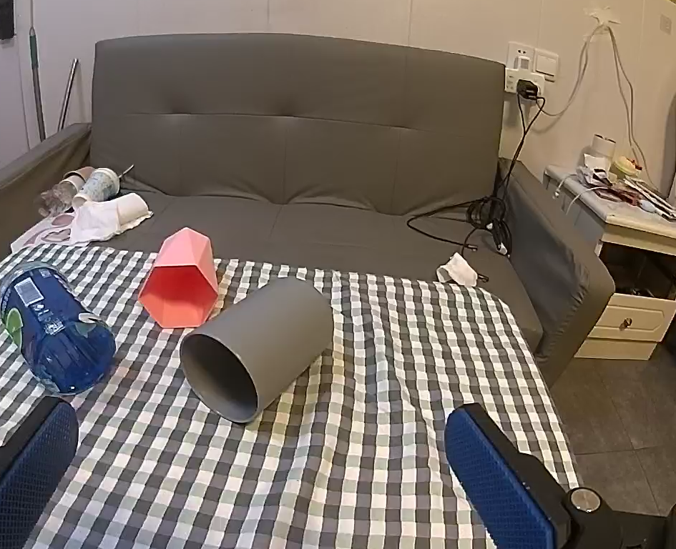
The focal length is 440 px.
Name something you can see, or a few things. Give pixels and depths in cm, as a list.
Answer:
- plain grey cylindrical cup (257, 349): 26.4 cm
- grey sofa (293, 139): 111.0 cm
- pink faceted plastic cup (182, 289): 36.8 cm

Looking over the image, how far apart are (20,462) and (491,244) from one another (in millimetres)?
1103

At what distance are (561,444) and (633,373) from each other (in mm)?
1197

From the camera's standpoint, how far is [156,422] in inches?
10.82

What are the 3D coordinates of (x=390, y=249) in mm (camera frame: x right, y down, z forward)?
(118, -56, 988)

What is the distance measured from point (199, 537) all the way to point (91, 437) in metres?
0.107

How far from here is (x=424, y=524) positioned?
235mm

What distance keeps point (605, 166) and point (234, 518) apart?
4.386ft

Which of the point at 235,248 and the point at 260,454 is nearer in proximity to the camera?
the point at 260,454

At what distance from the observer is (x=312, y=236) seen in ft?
3.300

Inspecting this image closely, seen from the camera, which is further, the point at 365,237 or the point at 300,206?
the point at 300,206

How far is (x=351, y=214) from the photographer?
1127mm

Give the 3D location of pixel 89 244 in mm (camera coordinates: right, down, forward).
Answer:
(-542, -69, 860)

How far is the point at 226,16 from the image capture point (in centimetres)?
106.0

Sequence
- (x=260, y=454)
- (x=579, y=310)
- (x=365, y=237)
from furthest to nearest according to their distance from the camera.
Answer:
(x=365, y=237) → (x=579, y=310) → (x=260, y=454)

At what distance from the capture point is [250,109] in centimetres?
108.5

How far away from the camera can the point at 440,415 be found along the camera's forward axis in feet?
1.041

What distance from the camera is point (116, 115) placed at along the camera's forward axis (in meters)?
1.083
